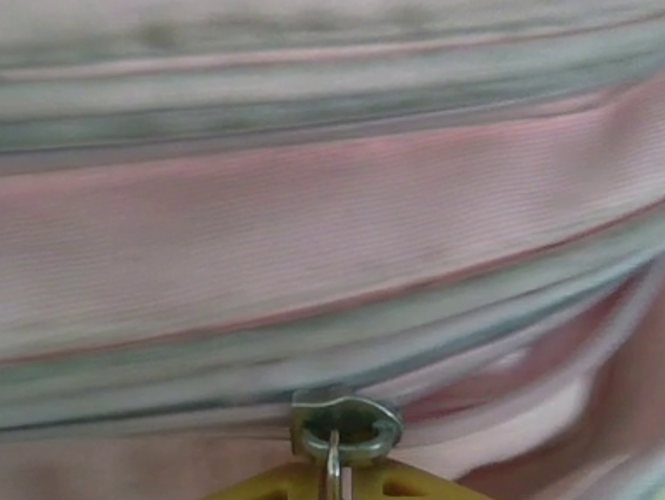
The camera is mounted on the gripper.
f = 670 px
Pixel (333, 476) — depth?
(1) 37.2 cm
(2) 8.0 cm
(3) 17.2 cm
2
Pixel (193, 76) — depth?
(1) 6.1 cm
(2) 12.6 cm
2
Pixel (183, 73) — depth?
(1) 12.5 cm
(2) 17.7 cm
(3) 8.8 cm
1
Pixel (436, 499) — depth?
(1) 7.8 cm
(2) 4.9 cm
1
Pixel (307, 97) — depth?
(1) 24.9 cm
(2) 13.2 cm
2
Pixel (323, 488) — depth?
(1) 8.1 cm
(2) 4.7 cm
1
